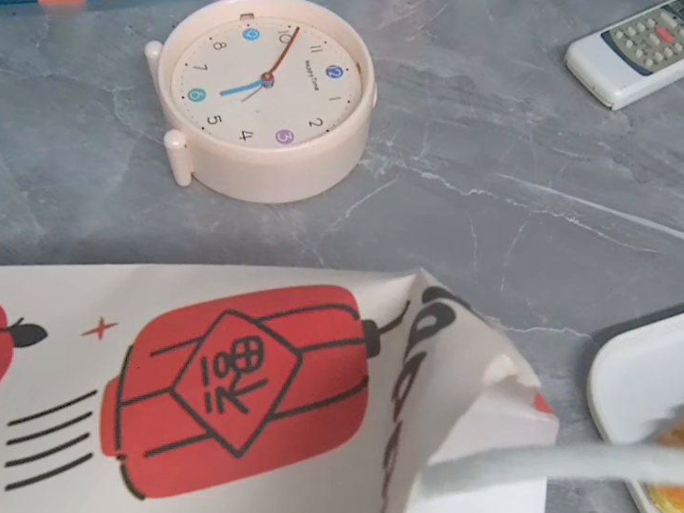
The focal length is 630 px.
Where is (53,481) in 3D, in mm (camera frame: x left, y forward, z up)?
(91, 192, -67)

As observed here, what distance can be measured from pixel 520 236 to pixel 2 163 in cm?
30.2

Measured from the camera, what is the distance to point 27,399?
214 millimetres

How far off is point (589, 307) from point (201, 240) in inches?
8.54

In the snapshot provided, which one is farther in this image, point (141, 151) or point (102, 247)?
point (141, 151)

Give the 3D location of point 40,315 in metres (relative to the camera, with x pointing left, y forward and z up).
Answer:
(0.111, 0.237, -0.022)

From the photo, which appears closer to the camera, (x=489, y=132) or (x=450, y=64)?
(x=489, y=132)

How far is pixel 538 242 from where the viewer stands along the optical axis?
37.0cm

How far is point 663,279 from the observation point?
1.176 feet

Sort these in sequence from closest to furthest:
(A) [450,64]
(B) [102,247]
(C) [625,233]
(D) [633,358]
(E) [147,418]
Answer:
(E) [147,418] → (D) [633,358] → (B) [102,247] → (C) [625,233] → (A) [450,64]

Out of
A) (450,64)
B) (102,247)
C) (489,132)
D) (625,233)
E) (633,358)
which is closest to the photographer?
(633,358)

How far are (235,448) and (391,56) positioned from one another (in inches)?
13.09

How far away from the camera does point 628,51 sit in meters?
0.45

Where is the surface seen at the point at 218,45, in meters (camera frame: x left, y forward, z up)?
(0.073, 0.405, 0.113)

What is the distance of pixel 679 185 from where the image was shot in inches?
15.79

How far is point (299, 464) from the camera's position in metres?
0.17

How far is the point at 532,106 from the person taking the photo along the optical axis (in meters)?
0.43

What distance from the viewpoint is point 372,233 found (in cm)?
36.8

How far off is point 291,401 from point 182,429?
35 millimetres

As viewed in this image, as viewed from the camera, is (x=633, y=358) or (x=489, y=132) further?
(x=489, y=132)

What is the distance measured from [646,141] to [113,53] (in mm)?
351

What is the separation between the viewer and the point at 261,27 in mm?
416

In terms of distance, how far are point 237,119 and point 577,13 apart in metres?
0.28
